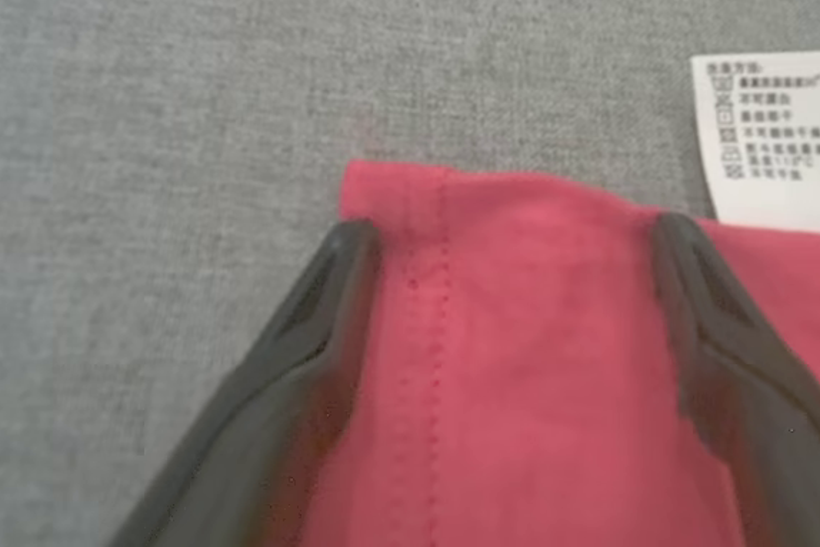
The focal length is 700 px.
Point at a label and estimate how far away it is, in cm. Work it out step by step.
Location: (773, 99)
Opposite edges: (772, 54), (787, 229)
Apparent size = √((787 - 772)² + (229 - 54)²) = 176 px
Real size ≈ 2.9 cm
Distance from the camera = focal length · real size / apparent size = 700 · 2.9 / 176 = 11.5 cm
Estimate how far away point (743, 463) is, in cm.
7.3
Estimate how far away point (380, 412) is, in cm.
8.9
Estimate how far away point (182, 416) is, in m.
0.09
